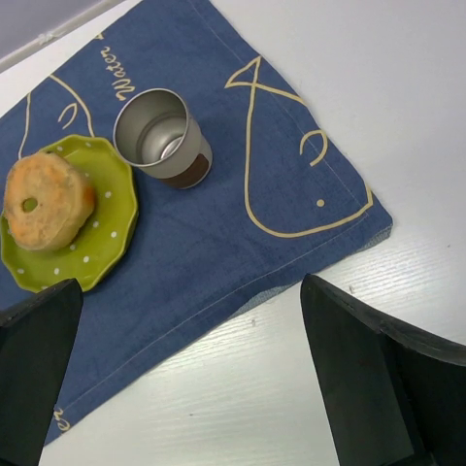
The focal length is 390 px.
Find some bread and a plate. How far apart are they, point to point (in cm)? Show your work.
Bread: pixel (41, 177), depth ≈ 41.1 cm
Plate: pixel (99, 245), depth ≈ 42.8 cm
Gap in the image plane ≈ 9.4 cm
Depth gap = 42.8 - 41.1 = 1.7 cm
Total distance = √(gap in the image plane² + depth gap²) = √(9.4² + 1.7²) = 9.6 cm
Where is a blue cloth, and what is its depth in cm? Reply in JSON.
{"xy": [198, 261], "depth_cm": 38.2}
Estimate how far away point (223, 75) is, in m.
0.426
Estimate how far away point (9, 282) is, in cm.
46.9
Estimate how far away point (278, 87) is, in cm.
39.7
